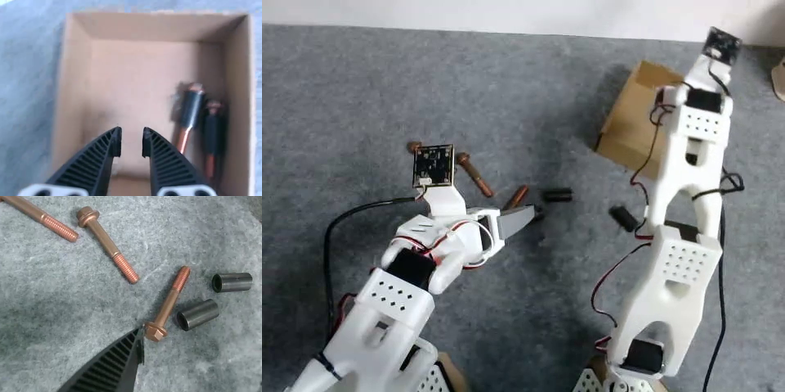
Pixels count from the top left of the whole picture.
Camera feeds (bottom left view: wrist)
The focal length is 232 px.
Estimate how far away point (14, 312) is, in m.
0.170
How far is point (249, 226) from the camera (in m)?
0.256
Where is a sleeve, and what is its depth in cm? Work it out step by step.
Location: (199, 314)
Edges: (178, 323), (217, 305)
Apparent span = √((217 - 178)² + (323 - 305)²) = 43 px
Actual span ≈ 3.8 cm
Depth = focal length · actual span / apparent span = 232 · 3.8 / 43 = 20.5 cm
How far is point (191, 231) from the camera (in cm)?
23.3
